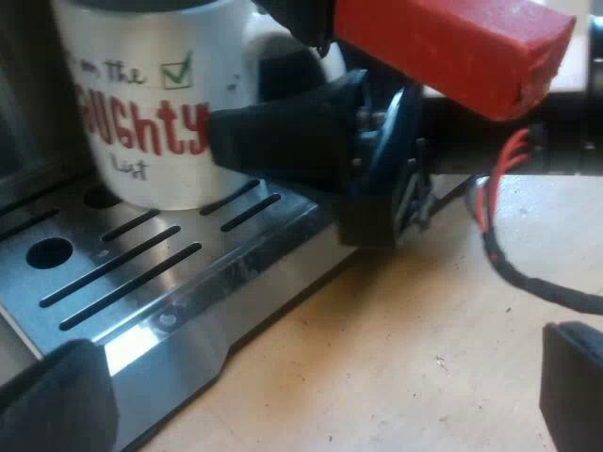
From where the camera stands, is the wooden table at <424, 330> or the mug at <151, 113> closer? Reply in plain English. Between the wooden table at <424, 330> and the mug at <151, 113>, the one more in the foreground is the mug.
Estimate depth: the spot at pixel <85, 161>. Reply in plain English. The distance from the camera to the spot at pixel <85, 161> is 0.292 m.
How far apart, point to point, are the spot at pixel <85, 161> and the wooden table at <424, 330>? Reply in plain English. The actual distance between the spot at pixel <85, 161> and the wooden table at <424, 330> is close to 0.194 m.
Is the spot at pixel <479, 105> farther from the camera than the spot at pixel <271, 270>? No.
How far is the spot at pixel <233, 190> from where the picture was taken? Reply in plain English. The distance from the camera to the spot at pixel <233, 190> is 0.278 m.
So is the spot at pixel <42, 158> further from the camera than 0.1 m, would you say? Yes.
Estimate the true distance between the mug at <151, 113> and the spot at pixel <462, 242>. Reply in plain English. From the mug at <151, 113> to the spot at pixel <462, 242> it is 0.200 m.
